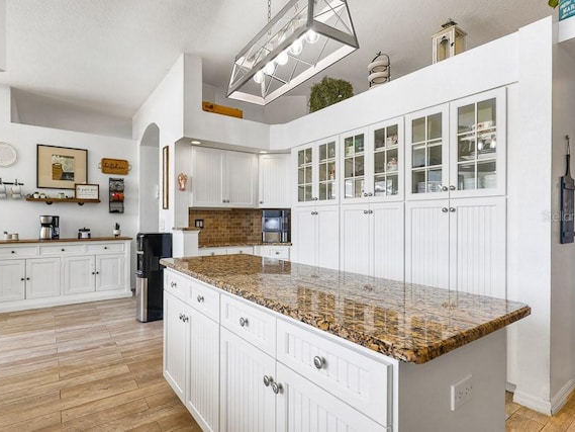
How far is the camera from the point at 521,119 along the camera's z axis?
2.22m

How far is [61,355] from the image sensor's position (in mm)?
2854

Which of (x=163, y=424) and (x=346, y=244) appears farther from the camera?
(x=346, y=244)

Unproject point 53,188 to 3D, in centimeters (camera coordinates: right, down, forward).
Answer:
(-347, -40, 474)

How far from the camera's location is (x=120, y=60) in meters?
3.79

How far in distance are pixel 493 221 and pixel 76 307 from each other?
16.2 ft

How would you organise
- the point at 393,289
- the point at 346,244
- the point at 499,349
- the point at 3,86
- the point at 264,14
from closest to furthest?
the point at 499,349 → the point at 393,289 → the point at 264,14 → the point at 346,244 → the point at 3,86

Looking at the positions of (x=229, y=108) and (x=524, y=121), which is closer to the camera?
(x=524, y=121)

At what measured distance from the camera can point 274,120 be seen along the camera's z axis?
5351mm

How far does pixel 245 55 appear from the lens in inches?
87.4

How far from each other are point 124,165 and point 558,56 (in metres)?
5.41

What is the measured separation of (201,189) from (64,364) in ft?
7.65

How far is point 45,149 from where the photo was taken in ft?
15.3

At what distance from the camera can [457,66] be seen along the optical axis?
8.48ft

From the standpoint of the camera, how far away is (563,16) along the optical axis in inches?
84.7

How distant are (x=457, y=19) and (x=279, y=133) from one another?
2.28 meters

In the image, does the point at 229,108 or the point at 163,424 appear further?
the point at 229,108

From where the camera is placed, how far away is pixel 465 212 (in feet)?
8.36

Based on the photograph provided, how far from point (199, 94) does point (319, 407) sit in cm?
366

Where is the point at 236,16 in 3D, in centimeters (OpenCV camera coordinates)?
(-48, -187, 306)

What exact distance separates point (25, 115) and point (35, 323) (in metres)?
3.41

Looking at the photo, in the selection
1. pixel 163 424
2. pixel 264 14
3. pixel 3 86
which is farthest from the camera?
pixel 3 86

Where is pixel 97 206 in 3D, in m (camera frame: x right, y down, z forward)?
(-3.03, -0.14, 5.14)
